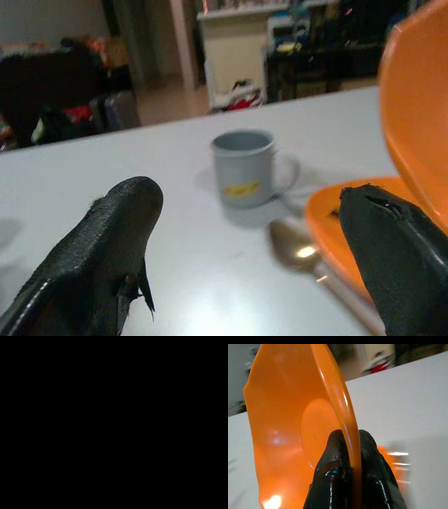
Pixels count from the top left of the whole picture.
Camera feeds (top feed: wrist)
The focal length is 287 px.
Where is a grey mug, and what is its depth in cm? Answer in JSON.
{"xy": [244, 168], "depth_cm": 33.7}
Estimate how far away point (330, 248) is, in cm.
26.3
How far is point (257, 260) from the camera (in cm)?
28.5
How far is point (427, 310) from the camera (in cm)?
6.0
